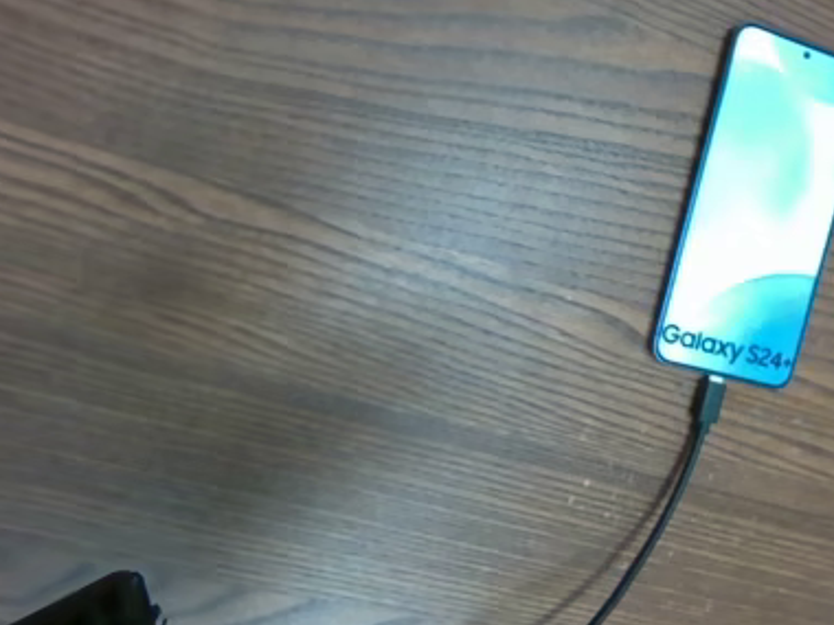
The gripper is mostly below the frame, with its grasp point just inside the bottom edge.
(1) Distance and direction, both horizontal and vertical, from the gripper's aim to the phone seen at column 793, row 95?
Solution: 0.133 m to the right / 0.040 m up
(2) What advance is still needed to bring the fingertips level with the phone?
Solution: Roughly 0.272 m
